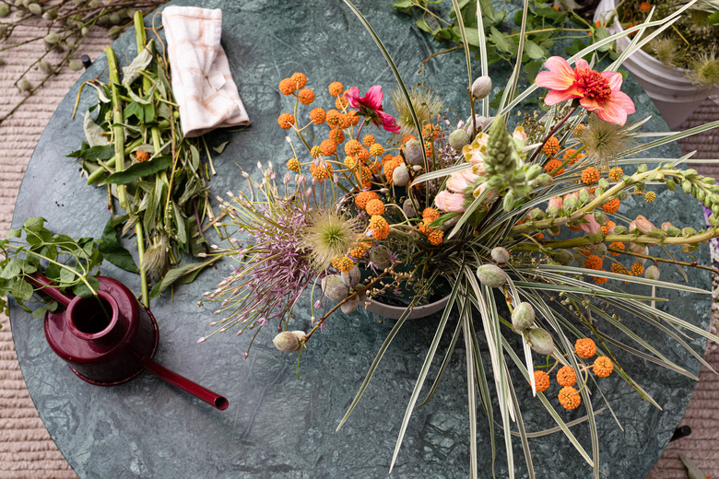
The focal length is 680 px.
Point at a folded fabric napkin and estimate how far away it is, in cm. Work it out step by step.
Location: (201, 71)
Endpoints: (184, 6), (216, 127)
Size in the image = √((216 - 184)² + (127 - 6)²) = 125 px
Physical size ≈ 15.9 cm
Distance from the camera = focal length · physical size / size in the image = 680 · 15.9 / 125 = 86.5 cm
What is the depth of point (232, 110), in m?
0.850
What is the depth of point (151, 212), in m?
0.829
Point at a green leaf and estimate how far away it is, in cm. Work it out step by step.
Location: (139, 170)
Endpoints: (105, 182), (171, 159)
Size in the image = √((171 - 105)² + (182 - 159)²) = 70 px
Physical size ≈ 8.6 cm
Distance from the camera = focal length · physical size / size in the image = 680 · 8.6 / 70 = 83.5 cm
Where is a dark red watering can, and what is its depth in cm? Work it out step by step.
Location: (110, 338)
Endpoints: (32, 281), (226, 408)
Size in the image = √((226 - 32)² + (408 - 281)²) = 232 px
Physical size ≈ 24.9 cm
Distance from the camera = focal length · physical size / size in the image = 680 · 24.9 / 232 = 73.0 cm
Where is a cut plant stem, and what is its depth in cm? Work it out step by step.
Location: (116, 121)
Endpoints: (111, 47), (125, 209)
Size in the image = √((125 - 111)² + (209 - 47)²) = 163 px
Physical size ≈ 20.8 cm
Distance from the camera = focal length · physical size / size in the image = 680 · 20.8 / 163 = 86.8 cm
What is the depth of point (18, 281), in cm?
75.4
